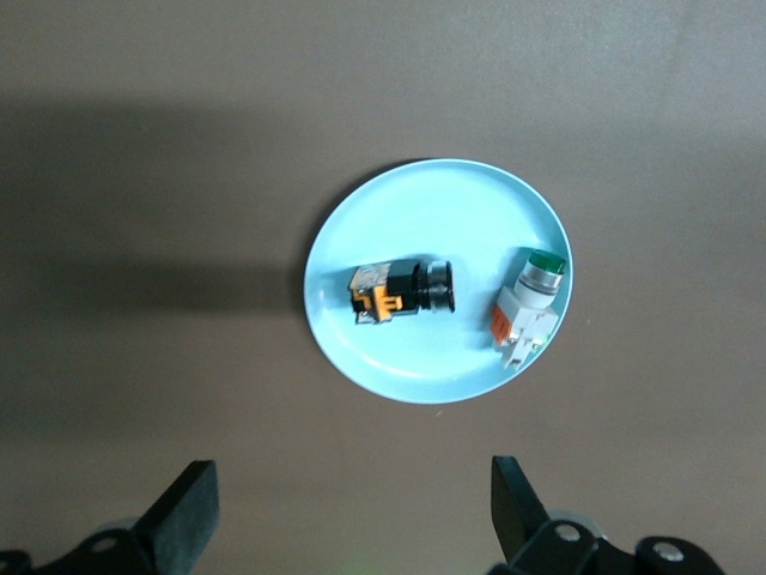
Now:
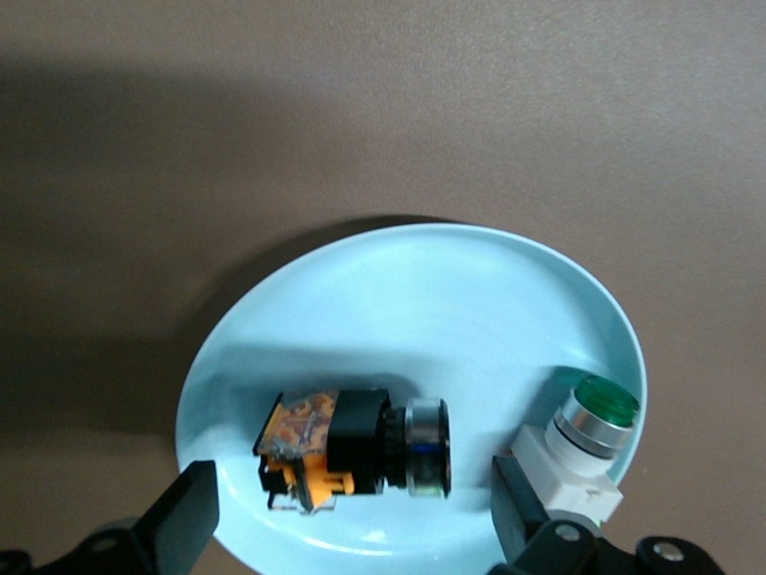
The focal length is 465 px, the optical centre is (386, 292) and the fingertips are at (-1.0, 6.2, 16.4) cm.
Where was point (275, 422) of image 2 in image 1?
[357, 276]
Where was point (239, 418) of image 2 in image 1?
[333, 289]
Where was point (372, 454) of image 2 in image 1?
[410, 287]
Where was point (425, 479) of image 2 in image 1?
[440, 303]
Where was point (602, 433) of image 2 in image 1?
[545, 278]
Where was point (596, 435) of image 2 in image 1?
[542, 280]
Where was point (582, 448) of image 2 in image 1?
[533, 289]
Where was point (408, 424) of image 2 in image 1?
[429, 274]
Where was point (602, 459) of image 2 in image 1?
[546, 295]
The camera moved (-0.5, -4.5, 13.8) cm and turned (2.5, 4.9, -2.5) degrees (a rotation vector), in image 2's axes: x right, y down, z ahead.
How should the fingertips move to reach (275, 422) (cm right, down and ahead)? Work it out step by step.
Match in image 1: (357, 276)
Lens distortion: small
Without the rotation = (357, 276) rotated by (-2.5, -4.9, 2.5) degrees = (317, 294)
Disparity in y = 294 - 422 = -128 px
Pixels from centre = 294 - 292 = 2 px
Depth = (focal length * move down - pixels from centre * move ahead) / disparity = (465 * (-4.5) - 2 * 13.8) / (-128) = (-2092.5 - 27.6) / (-128) = -2120.1 / (-128) = 16.6 cm
Right of the camera = (x - centre x) * depth / focal length = (275 - 386) * 16.6 / 465 = -4.0 cm
Down from the camera = (y - centre y) * depth / focal length = (422 - 292) * 16.6 / 465 = 4.6 cm
Offset = (right, down, depth) - fingertips = (-4.0, 4.6, 16.6) - (-1.0, 6.2, 16.4) = (-3.0, -1.6, 0.2) cm
Is that point where the fingertips would close? maybe
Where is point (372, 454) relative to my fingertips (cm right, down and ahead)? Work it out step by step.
Match in image 1: (410, 287)
Lens distortion: small
Without the rotation = (410, 287) rotated by (-2.5, -4.9, 2.5) degrees = (370, 307)
Disparity in y = 307 - 454 = -147 px
Pixels from centre = 307 - 292 = 15 px
Depth = (focal length * move down - pixels from centre * move ahead) / disparity = (465 * (-4.5) - 15 * 13.8) / (-147) = (-2092.5 - 207) / (-147) = -2299.5 / (-147) = 15.6 cm
Right of the camera = (x - centre x) * depth / focal length = (372 - 386) * 15.6 / 465 = -0.5 cm
Down from the camera = (y - centre y) * depth / focal length = (454 - 292) * 15.6 / 465 = 5.4 cm
Offset = (right, down, depth) - fingertips = (-0.5, 5.4, 15.6) - (-1.0, 6.2, 16.4) = (0.5, -0.8, -0.8) cm
Is that point where the fingertips would close? yes
